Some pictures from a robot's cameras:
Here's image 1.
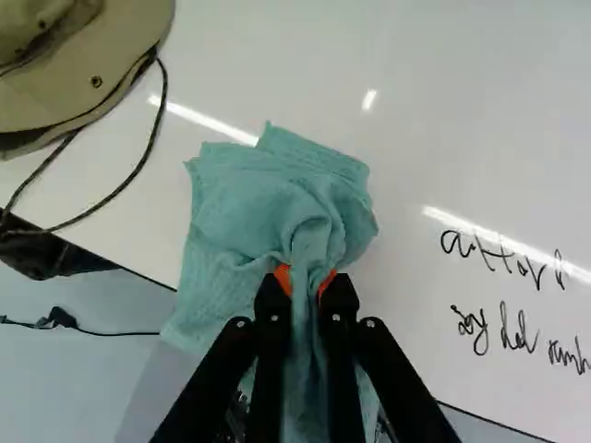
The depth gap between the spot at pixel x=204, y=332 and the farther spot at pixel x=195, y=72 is 2.8 in.
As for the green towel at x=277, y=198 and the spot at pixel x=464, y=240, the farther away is the spot at pixel x=464, y=240.
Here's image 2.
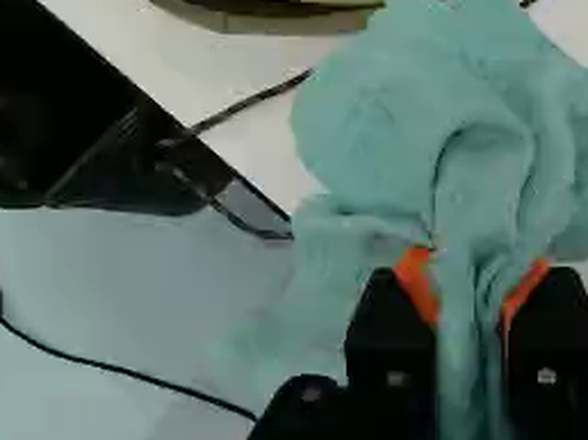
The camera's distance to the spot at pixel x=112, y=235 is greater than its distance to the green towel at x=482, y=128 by 41.2 in.
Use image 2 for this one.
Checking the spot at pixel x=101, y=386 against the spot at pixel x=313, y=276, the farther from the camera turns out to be the spot at pixel x=101, y=386.
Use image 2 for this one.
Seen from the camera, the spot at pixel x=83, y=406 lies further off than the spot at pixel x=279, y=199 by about 34.8 in.
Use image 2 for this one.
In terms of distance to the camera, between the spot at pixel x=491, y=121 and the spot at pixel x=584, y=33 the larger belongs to the spot at pixel x=584, y=33.
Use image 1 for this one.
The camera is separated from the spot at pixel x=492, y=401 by 7.3 in.
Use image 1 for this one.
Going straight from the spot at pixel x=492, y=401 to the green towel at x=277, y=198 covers 10.0 in.
